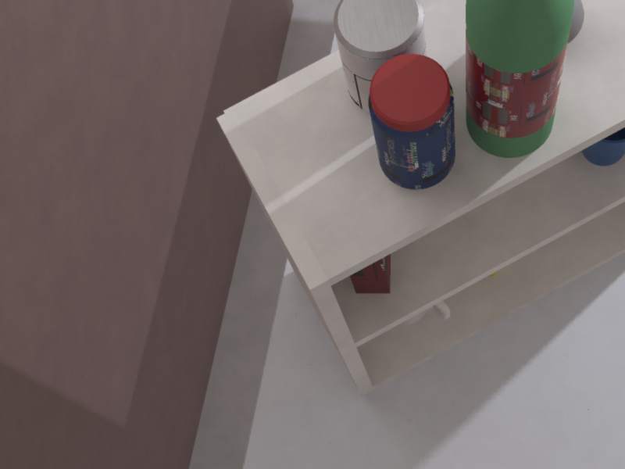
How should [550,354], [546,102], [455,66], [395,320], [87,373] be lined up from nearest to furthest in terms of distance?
[546,102] < [455,66] < [395,320] < [550,354] < [87,373]

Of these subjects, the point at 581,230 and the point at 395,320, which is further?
the point at 581,230

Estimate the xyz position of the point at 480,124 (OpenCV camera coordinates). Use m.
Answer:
(0.141, -0.092, 0.850)

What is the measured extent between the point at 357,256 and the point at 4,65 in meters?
0.46

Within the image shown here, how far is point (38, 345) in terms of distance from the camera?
1.25 metres

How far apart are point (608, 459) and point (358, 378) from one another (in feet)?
1.05

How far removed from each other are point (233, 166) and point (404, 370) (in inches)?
31.08

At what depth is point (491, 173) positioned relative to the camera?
883 mm

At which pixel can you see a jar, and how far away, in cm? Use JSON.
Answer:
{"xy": [413, 120], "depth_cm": 76.9}

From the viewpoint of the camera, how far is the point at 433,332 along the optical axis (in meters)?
1.30

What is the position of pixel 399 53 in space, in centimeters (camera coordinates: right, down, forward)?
(7.0, -14.5, 81.7)

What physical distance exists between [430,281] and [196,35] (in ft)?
2.47

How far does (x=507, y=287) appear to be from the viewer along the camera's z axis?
1.30 metres

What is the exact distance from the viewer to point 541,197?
1.10 metres

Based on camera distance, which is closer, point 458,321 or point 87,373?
point 458,321

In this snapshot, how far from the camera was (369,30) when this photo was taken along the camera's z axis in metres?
0.82

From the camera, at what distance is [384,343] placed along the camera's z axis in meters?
1.30

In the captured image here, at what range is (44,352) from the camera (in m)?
1.26
